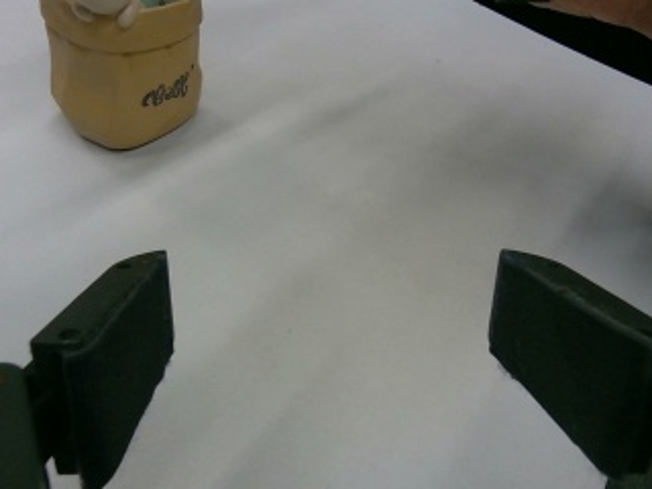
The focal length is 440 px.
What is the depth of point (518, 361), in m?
0.09
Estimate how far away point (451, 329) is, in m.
0.22
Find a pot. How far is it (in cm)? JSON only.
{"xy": [121, 82], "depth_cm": 22.0}
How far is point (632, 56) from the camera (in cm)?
47.3
